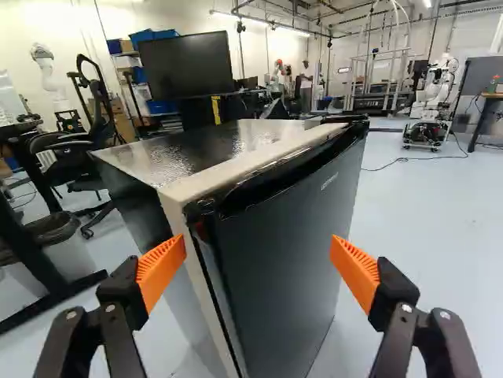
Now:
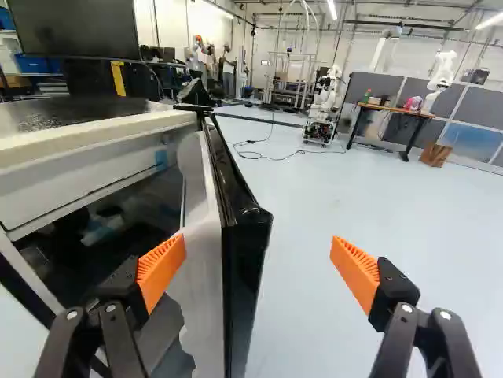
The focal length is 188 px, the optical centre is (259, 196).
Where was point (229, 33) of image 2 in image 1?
[304, 51]
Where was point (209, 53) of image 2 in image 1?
[288, 73]
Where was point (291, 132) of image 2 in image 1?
[384, 138]
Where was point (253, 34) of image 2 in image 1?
[330, 45]
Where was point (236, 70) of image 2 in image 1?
[312, 84]
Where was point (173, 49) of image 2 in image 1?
[256, 77]
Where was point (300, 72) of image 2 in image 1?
[390, 71]
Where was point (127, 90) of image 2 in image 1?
[222, 119]
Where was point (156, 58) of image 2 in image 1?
[242, 88]
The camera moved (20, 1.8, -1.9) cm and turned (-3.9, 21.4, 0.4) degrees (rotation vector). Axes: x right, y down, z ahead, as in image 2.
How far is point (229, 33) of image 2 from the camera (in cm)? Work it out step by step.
Match in image 1: (304, 51)
Lens distortion: small
Corrected for the turn = (304, 51) rotated by (3.9, -21.4, -0.4) degrees = (232, 32)
Parallax in x = 232 - 229 = 3 px, too small to triangulate
Depth ~ 701.7 cm
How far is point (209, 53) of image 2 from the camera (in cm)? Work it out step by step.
Match in image 1: (288, 73)
Lens distortion: small
Corrected for the turn = (288, 73) rotated by (3.9, -21.4, -0.4) degrees = (216, 52)
Parallax in x = 216 - 209 = 7 px, too small to triangulate
Depth ~ 588.8 cm
